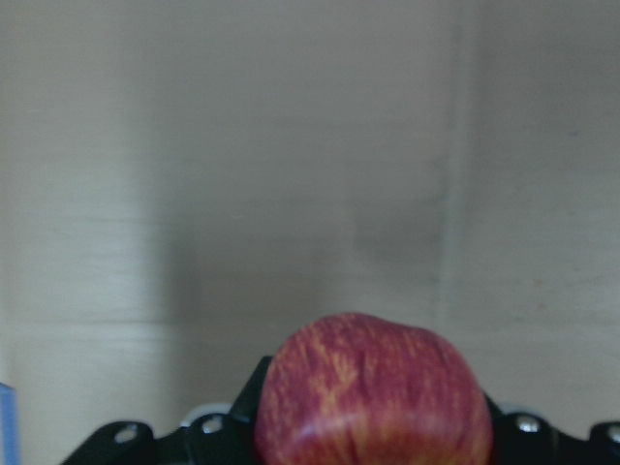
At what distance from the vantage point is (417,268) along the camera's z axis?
0.810 ft

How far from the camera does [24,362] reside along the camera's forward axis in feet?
0.822

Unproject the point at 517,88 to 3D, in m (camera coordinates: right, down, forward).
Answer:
(0.102, -0.074, 0.232)

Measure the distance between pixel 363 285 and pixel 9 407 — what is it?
210 millimetres

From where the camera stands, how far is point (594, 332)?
25.5cm

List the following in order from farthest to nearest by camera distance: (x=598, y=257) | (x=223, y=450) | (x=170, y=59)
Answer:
(x=598, y=257) → (x=170, y=59) → (x=223, y=450)

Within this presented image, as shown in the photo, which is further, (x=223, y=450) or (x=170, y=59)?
(x=170, y=59)

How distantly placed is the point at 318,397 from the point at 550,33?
0.721 ft

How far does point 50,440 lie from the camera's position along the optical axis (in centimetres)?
25.9

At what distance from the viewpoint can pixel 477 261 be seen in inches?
9.71

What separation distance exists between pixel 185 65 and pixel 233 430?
184 millimetres

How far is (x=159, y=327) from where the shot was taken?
24.9cm

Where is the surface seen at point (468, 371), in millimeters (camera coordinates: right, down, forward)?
(44, 41, 132)

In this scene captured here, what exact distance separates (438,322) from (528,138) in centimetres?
10.9

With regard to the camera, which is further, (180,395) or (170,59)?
(180,395)

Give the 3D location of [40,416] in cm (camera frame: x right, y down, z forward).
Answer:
(-15.9, 10.5, 25.6)

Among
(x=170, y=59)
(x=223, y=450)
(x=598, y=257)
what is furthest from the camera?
(x=598, y=257)

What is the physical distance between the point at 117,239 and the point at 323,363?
0.562 ft

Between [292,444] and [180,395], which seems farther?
[180,395]

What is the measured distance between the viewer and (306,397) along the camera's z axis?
105 mm

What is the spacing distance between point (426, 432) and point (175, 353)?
0.185 meters

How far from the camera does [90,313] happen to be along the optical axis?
247 mm

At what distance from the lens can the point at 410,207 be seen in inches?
9.50
